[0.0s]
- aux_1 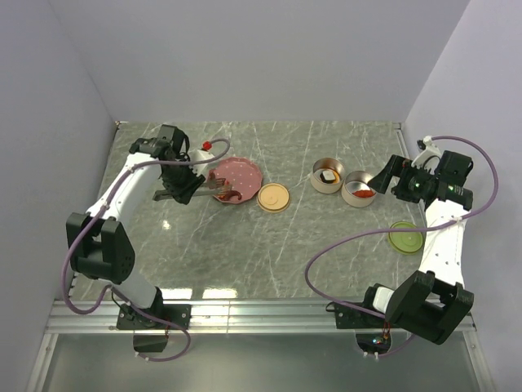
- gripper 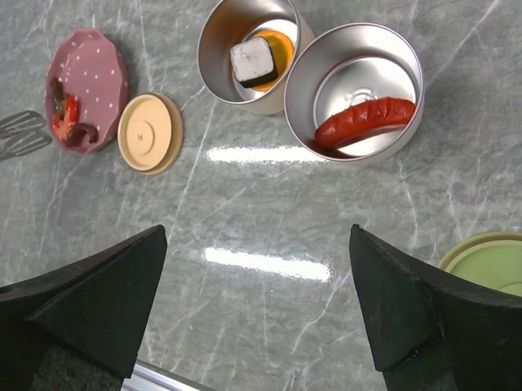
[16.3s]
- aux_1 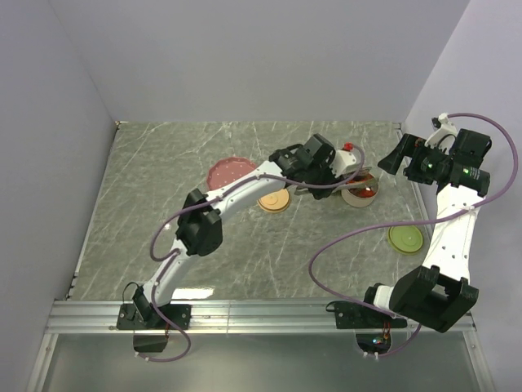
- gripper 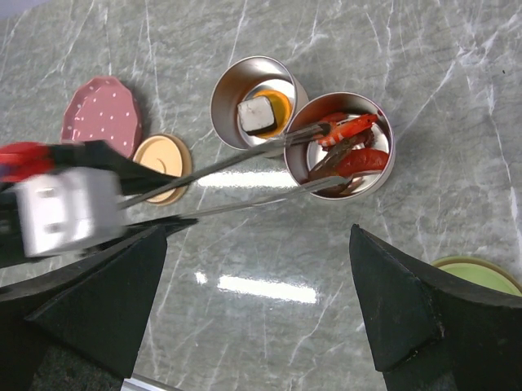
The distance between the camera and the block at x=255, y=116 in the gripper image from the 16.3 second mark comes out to 0.393 metres.
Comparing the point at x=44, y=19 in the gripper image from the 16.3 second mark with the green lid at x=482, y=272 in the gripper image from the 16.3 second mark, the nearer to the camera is the green lid at x=482, y=272 in the gripper image from the 16.3 second mark.
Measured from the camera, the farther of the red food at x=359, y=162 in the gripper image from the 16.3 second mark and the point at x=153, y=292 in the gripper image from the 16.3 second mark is the red food at x=359, y=162 in the gripper image from the 16.3 second mark.
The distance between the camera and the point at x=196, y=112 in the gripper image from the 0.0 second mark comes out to 0.420 metres.
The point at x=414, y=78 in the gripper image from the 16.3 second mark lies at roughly 0.367 metres from the camera.
